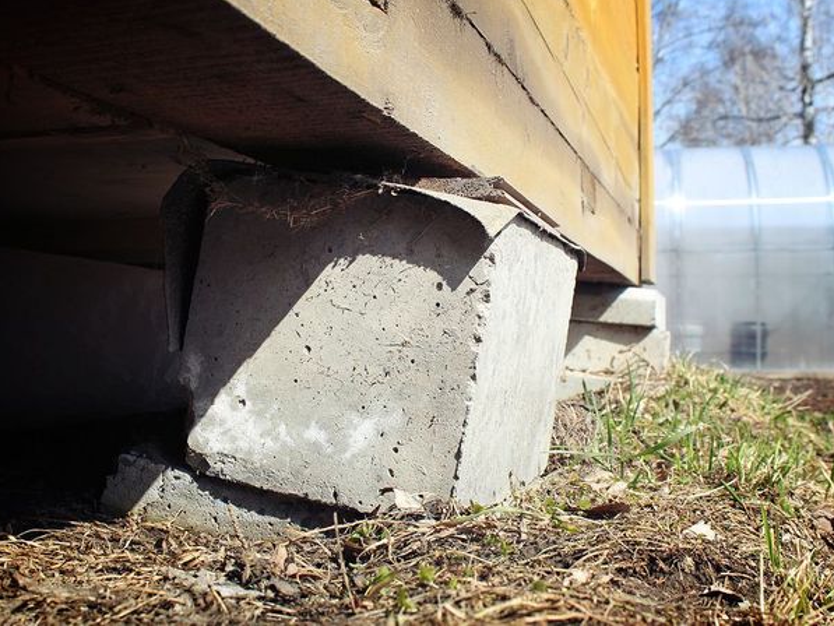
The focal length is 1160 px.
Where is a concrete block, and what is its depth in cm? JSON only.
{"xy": [375, 347], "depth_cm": 82.7}
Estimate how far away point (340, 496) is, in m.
0.826
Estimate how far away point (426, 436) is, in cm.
81.9
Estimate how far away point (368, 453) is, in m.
0.825
